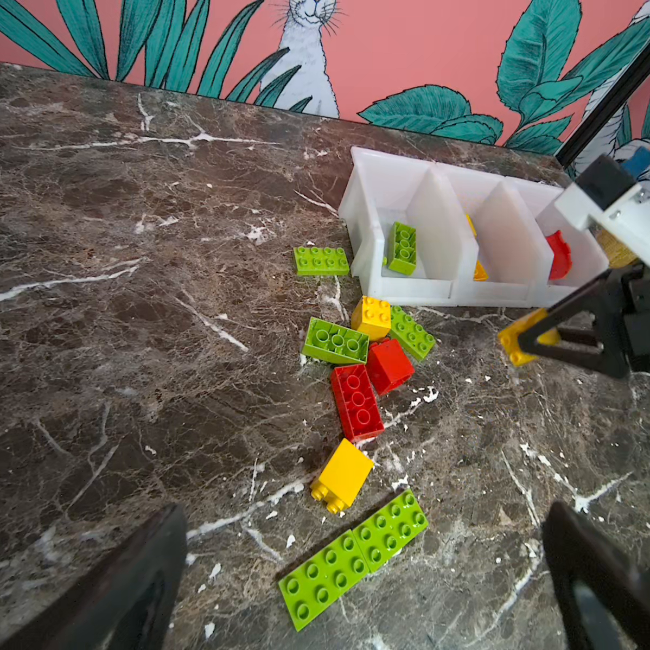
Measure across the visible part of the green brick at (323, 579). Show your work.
Actual size ≈ 3.3 cm
Opposite edges: (308, 560), (337, 598)
Apparent size = √((337 − 308)² + (598 − 560)²) = 48 px
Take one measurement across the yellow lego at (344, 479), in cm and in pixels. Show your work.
Actual size ≈ 3.2 cm
Opposite edges: (325, 467), (359, 489)
Apparent size = √((359 − 325)² + (489 − 467)²) = 40 px
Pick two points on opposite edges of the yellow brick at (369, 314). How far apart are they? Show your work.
Actual size ≈ 4.0 cm
Opposite edges: (357, 307), (390, 328)
Apparent size = √((390 − 357)² + (328 − 307)²) = 39 px
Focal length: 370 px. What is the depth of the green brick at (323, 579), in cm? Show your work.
Depth = focal length × actual size ÷ apparent size = 370 × 3.3 ÷ 48 = 25.4 cm
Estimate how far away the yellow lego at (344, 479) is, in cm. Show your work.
Depth = focal length × actual size ÷ apparent size = 370 × 3.2 ÷ 40 = 29.6 cm
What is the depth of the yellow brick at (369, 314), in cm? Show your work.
Depth = focal length × actual size ÷ apparent size = 370 × 4.0 ÷ 39 = 37.9 cm
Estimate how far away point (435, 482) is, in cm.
34.8
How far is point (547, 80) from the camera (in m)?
0.718
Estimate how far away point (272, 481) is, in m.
0.302
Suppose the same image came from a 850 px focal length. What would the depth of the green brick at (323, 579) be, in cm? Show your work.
Depth = focal length × actual size ÷ apparent size = 850 × 3.3 ÷ 48 = 58.4 cm
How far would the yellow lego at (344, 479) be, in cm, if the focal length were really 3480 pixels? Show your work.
Depth = focal length × actual size ÷ apparent size = 3480 × 3.2 ÷ 40 = 278.4 cm
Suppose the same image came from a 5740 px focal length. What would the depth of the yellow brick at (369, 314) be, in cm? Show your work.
Depth = focal length × actual size ÷ apparent size = 5740 × 4.0 ÷ 39 = 588.7 cm
